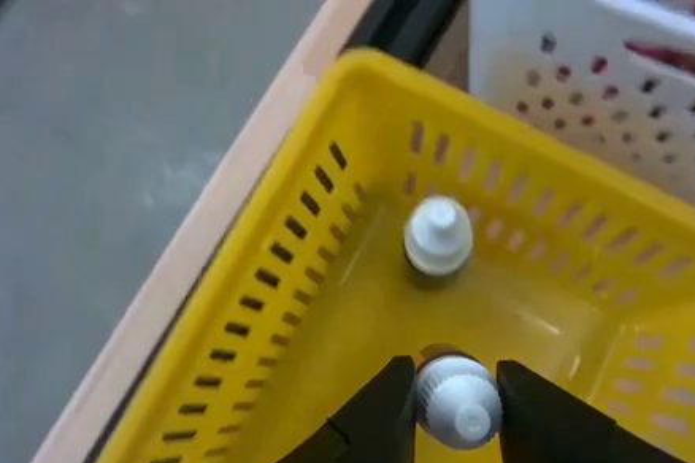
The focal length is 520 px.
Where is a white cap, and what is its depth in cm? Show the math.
Location: (438, 229)
Opposite edges: (405, 236), (472, 236)
Size in pixels = 472 − 405 = 67 px
Actual size ≈ 1.6 cm
Distance from the camera = focal length × actual size ÷ size in pixels = 520 × 1.6 ÷ 67 = 12.4 cm
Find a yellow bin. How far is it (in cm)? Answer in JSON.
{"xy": [614, 290], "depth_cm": 14.9}
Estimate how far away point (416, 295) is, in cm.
15.9
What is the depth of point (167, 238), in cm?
103.0
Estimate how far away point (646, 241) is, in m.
0.120
